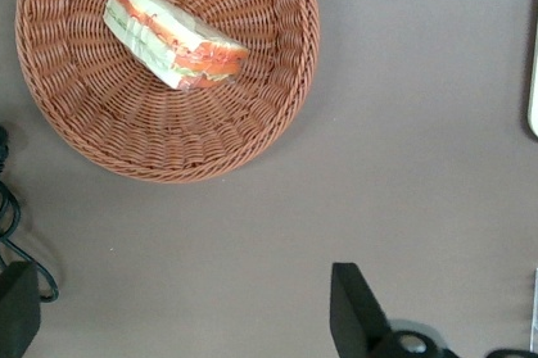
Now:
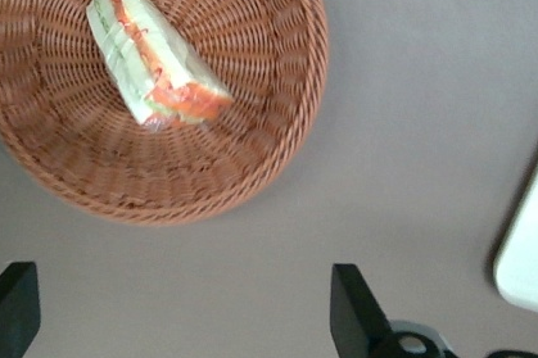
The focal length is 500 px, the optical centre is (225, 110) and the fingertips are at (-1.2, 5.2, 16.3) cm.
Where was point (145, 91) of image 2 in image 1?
[170, 61]
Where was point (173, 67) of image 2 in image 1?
[186, 35]
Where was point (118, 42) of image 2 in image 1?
[137, 33]
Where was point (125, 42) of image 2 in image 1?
[141, 30]
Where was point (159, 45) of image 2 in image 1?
[169, 22]
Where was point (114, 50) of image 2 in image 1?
[136, 40]
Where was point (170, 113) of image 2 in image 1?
[196, 74]
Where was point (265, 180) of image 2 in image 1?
[295, 107]
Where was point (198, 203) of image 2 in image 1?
[247, 145]
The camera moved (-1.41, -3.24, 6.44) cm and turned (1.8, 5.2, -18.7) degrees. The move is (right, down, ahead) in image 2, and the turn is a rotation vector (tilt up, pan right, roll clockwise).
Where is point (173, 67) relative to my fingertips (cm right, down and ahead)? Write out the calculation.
Match in image 1: (186, 35)
Lens distortion: small
Corrected for the turn = (186, 35) rotated by (-1.8, -5.2, 18.7) degrees = (165, 34)
Disparity in y = 34 − 67 = -33 px
Pixels from centre = 34 − 110 = -76 px
Depth = (focal length × move down − pixels from centre × move ahead) / disparity = (500 × (-3.24) − (-76) × 6.44) / (-33) = (-1620 − (-489.44)) / (-33) = -1130.56 / (-33) = 34.3 cm
Right of the camera = (x − centre x) × depth / focal length = (173 − 225) × 34.3 / 500 = -3.6 cm
Down from the camera = (y − centre y) × depth / focal length = (67 − 110) × 34.3 / 500 = -2.9 cm
From the fingertips = (right, down, depth) − fingertips = (-3.6, -2.9, 34.3) − (-1.2, 5.2, 16.3) = (-2.4, -8.1, 18.0) cm
Would closing now pinch that exact spot? no
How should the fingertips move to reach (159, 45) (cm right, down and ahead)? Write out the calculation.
Match in image 1: (169, 22)
Lens distortion: small
Corrected for the turn = (169, 22) rotated by (-1.8, -5.2, 18.7) degrees = (153, 16)
Disparity in y = 16 − 45 = -29 px
Pixels from centre = 16 − 110 = -94 px
Depth = (focal length × move down − pixels from centre × move ahead) / disparity = (500 × (-3.24) − (-94) × 6.44) / (-29) = (-1620 − (-605.36)) / (-29) = -1014.64 / (-29) = 35.0 cm
Right of the camera = (x − centre x) × depth / focal length = (159 − 225) × 35.0 / 500 = -4.6 cm
Down from the camera = (y − centre y) × depth / focal length = (45 − 110) × 35.0 / 500 = -4.5 cm
From the fingertips = (right, down, depth) − fingertips = (-4.6, -4.5, 35.0) − (-1.2, 5.2, 16.3) = (-3.4, -9.7, 18.7) cm
Would closing now pinch that exact spot? no
